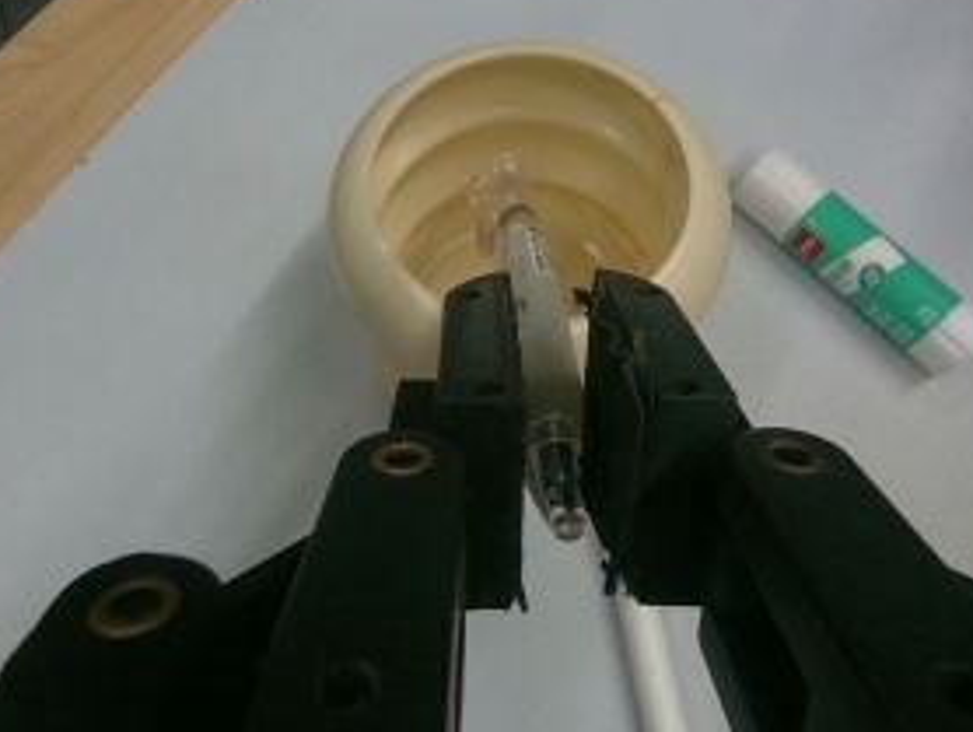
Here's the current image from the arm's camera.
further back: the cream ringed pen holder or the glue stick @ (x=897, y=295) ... the glue stick
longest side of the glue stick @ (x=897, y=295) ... 9 cm
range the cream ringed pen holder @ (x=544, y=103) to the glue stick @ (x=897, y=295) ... 14 cm
